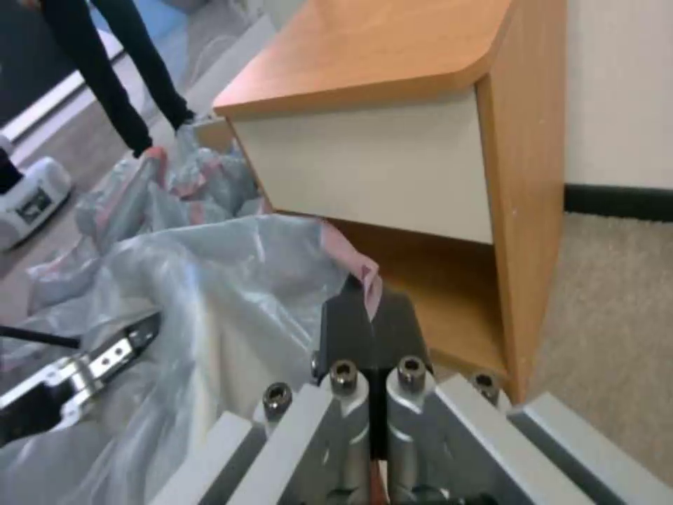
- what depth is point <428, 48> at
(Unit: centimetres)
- Approximately 34.0 cm.
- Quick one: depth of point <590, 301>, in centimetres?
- Approximately 58.9 cm.
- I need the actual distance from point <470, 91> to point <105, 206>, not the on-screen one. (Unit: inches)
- Approximately 36.0 in.
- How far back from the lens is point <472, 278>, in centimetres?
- Approximately 63.0 cm.
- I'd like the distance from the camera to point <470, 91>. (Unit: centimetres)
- Approximately 30.9 cm.
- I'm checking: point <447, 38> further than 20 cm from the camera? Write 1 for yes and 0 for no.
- 1
